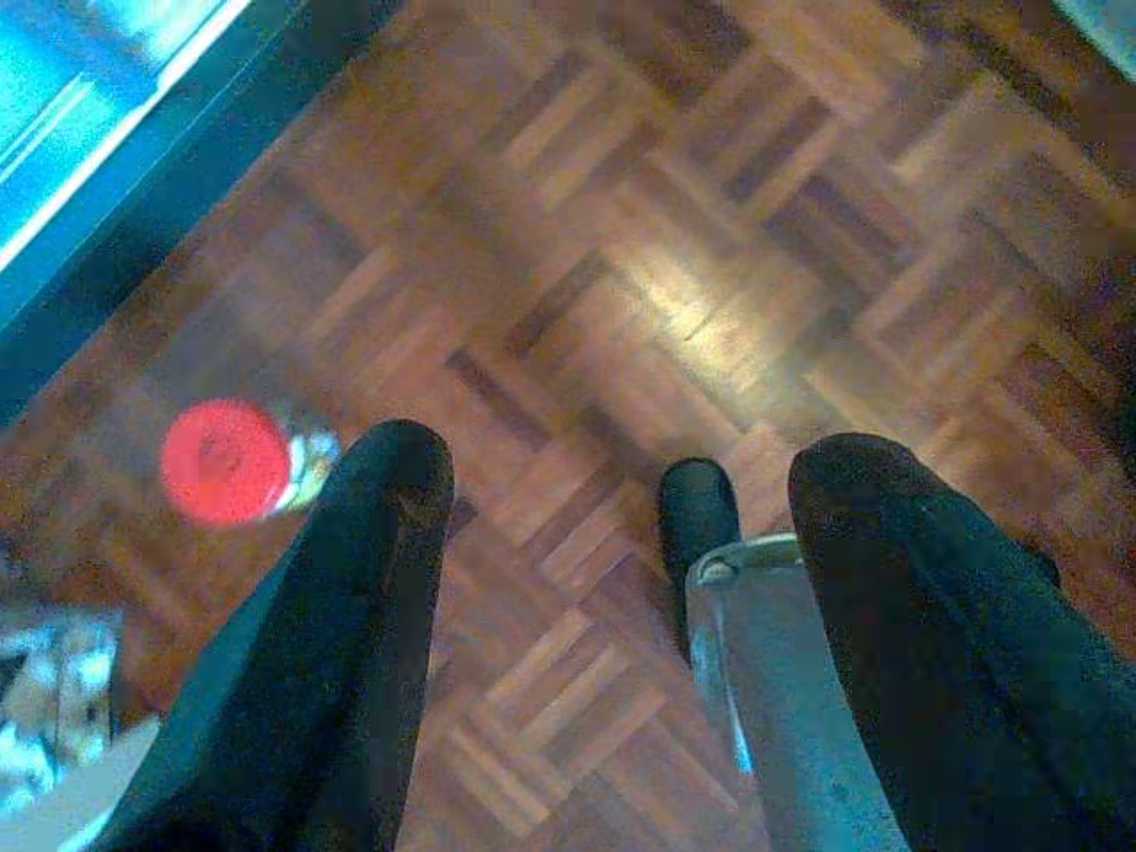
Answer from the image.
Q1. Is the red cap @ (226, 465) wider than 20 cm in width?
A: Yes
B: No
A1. B

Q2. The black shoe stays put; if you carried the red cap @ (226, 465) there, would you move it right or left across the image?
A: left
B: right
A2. B

